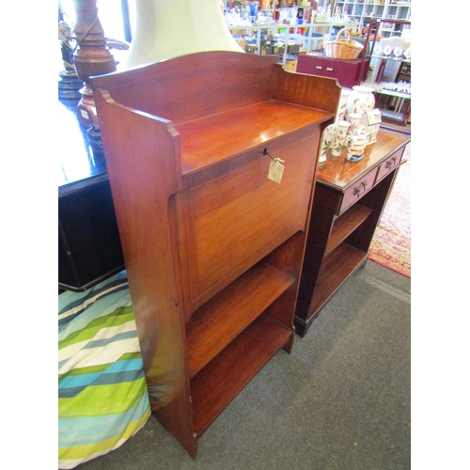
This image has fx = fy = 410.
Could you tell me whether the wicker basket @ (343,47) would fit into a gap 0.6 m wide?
Yes

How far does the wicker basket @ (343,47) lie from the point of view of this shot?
3.33 m

